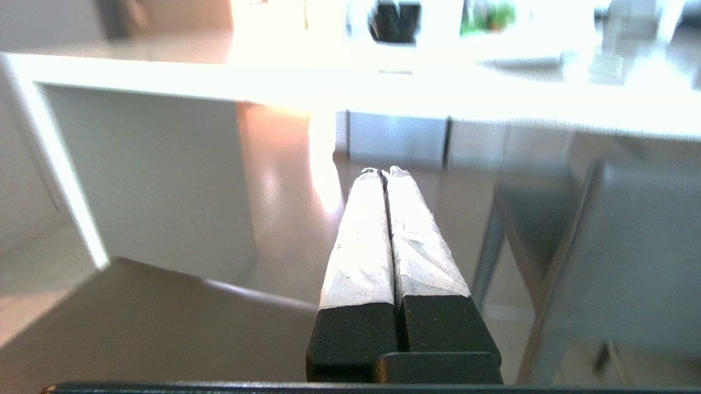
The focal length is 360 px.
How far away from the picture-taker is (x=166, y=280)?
20.16 inches

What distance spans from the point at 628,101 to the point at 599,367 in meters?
0.961

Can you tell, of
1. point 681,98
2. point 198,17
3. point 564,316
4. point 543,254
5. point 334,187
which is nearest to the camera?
point 681,98

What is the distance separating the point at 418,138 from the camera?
222.2 cm

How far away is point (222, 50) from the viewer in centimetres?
67.4

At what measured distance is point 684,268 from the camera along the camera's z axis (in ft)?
1.357

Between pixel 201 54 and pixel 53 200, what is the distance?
151.9cm

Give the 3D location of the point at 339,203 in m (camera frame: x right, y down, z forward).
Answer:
(-0.066, 0.005, 1.892)

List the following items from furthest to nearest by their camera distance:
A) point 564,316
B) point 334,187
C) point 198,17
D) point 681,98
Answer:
point 198,17 > point 334,187 > point 564,316 > point 681,98

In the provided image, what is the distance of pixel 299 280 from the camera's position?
1372 millimetres

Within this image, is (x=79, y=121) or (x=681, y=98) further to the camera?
(x=79, y=121)

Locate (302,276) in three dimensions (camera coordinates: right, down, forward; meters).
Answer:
(-0.193, 0.288, 1.391)

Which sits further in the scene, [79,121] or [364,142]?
[364,142]

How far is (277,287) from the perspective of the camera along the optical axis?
4.408 ft

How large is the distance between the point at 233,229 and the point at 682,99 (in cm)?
119.3

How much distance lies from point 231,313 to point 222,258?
2.661 feet

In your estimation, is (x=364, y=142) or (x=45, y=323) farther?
(x=364, y=142)

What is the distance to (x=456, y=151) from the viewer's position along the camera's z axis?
230.8 cm

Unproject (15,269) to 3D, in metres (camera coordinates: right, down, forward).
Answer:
(-1.317, 0.260, 1.380)

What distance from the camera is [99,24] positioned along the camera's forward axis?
1733mm

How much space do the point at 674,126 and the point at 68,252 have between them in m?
1.915

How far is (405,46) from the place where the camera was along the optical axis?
25.73 inches

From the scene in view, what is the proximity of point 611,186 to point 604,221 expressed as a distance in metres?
0.044
